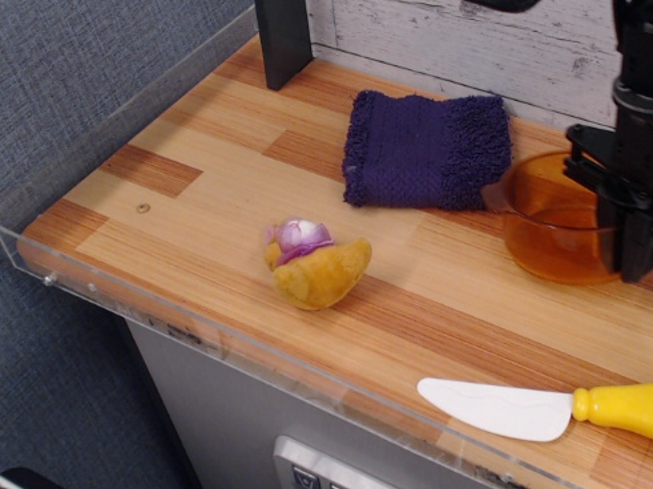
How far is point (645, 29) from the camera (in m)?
0.34
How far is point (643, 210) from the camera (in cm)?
39.6
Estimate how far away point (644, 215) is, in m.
0.39
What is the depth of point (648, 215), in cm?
38.9
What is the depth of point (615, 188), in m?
0.41
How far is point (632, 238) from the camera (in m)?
0.40
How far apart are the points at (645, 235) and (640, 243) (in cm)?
0.7
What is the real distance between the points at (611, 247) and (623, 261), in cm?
1.9
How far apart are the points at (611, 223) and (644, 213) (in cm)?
2.5
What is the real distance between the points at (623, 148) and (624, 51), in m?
0.05
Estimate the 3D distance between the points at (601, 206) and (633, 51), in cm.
9.1
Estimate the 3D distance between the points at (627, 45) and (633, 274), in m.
0.12
